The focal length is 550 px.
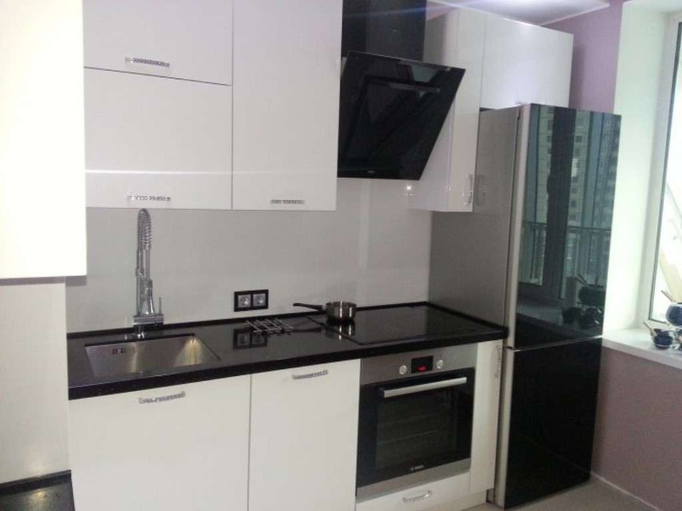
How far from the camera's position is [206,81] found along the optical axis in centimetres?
196

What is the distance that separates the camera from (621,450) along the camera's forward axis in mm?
2736

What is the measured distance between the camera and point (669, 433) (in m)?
2.53

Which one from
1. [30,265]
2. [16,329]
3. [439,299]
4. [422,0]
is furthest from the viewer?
[439,299]

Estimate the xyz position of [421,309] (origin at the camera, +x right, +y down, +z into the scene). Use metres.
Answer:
(0.43, 0.28, 2.90)

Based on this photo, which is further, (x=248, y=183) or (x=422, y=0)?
(x=422, y=0)

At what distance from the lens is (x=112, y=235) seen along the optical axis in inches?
86.4

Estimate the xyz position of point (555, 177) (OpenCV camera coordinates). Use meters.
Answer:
(0.95, -0.35, 2.43)

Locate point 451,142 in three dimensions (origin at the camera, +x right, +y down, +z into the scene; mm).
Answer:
(507, -522, 2514)

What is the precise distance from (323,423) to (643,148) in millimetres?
2174

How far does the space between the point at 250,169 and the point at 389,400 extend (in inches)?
42.5

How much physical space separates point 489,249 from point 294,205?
954 mm

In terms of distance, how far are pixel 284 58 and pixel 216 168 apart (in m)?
0.50

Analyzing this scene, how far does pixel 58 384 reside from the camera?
1239 millimetres

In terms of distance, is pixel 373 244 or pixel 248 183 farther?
pixel 373 244

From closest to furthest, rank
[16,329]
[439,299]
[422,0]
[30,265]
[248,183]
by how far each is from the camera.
[30,265], [16,329], [248,183], [422,0], [439,299]

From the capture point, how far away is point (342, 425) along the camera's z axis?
2.14m

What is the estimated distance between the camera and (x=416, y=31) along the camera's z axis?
246 centimetres

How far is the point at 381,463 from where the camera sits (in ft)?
7.45

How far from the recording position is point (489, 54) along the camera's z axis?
2.56 meters

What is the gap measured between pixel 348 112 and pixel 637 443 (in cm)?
211

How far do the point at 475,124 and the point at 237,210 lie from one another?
1174 millimetres

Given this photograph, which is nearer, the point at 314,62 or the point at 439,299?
the point at 314,62
